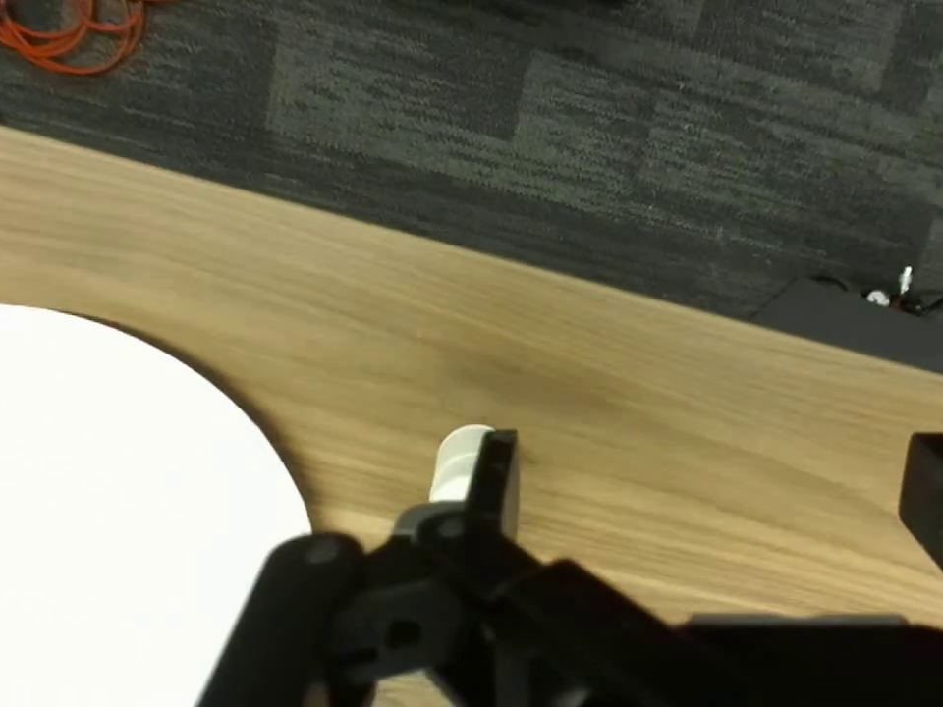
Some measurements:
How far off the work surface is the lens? 290 mm
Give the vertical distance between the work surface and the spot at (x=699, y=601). 0 mm
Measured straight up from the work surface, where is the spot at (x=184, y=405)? 16 mm
